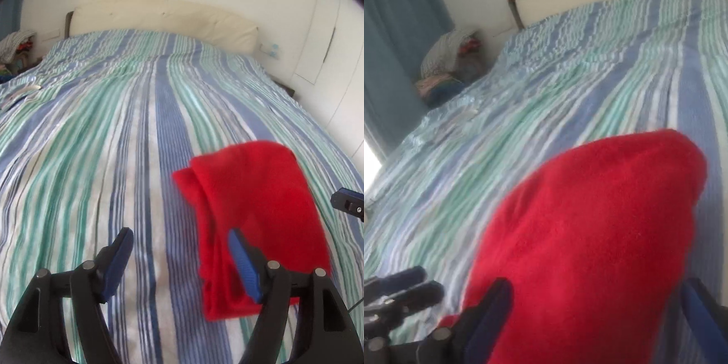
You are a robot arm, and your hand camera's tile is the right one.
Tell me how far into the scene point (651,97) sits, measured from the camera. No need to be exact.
~41 cm
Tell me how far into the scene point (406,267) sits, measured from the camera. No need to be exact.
~36 cm
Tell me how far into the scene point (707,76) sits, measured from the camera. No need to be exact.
~41 cm
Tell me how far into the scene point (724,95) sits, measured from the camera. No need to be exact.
~32 cm
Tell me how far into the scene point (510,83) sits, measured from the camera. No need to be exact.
~98 cm
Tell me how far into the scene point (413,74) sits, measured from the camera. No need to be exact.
~182 cm
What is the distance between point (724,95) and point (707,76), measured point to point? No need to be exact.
~13 cm
